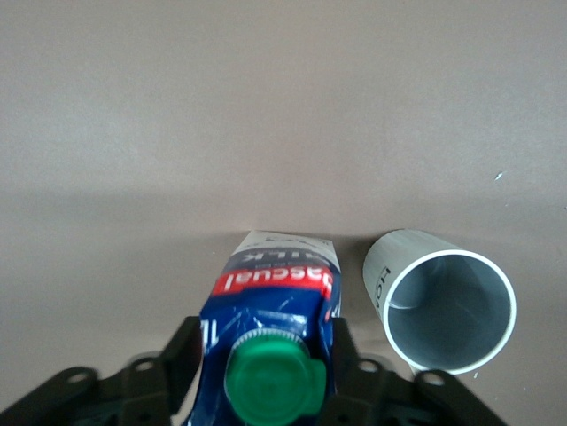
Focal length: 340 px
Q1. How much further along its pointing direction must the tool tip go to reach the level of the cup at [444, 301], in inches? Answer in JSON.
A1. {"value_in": 4.8}

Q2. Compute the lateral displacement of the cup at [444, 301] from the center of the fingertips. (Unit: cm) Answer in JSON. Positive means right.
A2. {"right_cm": 14.3}

